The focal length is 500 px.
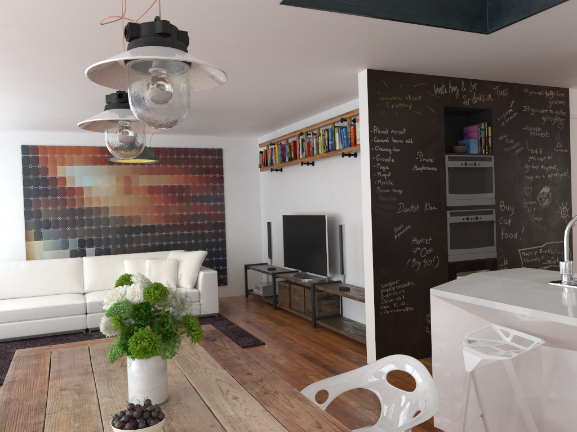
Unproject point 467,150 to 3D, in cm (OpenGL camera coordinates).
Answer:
(167, 61, -466)

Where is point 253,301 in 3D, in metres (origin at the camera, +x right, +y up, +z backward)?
(-0.52, -1.26, -7.34)

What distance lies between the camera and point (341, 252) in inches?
204

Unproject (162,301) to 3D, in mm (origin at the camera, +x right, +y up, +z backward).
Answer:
(-407, -276, -1617)

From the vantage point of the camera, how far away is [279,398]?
1.69 m

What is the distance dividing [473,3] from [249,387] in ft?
9.39

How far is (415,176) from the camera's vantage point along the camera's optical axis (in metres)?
4.36

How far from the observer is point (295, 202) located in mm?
6825

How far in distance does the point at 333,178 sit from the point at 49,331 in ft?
11.8

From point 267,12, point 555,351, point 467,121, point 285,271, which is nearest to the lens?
point 555,351

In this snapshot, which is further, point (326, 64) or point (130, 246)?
point (130, 246)

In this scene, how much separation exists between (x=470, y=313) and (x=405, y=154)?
1926 millimetres

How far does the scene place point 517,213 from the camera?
16.0 feet

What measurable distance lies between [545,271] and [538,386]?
1.04m

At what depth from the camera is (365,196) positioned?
14.0 ft

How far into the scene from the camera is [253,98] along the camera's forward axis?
514 centimetres

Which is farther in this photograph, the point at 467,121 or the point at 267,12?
the point at 467,121

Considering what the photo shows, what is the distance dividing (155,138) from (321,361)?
4429 mm

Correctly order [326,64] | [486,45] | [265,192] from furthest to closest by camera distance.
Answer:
[265,192], [326,64], [486,45]

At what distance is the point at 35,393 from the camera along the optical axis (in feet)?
5.95

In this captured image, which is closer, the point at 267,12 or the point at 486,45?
the point at 267,12

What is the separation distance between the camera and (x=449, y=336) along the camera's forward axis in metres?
2.83

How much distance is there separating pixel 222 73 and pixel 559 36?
3.11m
